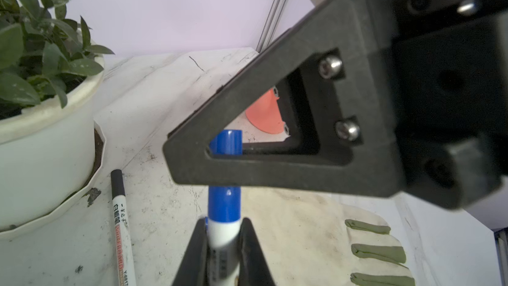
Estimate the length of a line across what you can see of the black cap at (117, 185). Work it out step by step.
Physical size ≈ 3.0 cm
Edges: (116, 169), (118, 195)
Size in pixels = sqrt((118 - 116)^2 + (195 - 169)^2) = 26 px
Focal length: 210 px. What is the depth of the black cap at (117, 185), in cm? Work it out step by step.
Distance = focal length * physical size / size in pixels = 210 * 3.0 / 26 = 24.2 cm
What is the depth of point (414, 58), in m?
0.062
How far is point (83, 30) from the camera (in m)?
0.170
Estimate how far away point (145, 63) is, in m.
0.469
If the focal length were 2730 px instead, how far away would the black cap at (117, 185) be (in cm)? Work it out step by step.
Distance = focal length * physical size / size in pixels = 2730 * 3.0 / 26 = 315.0 cm
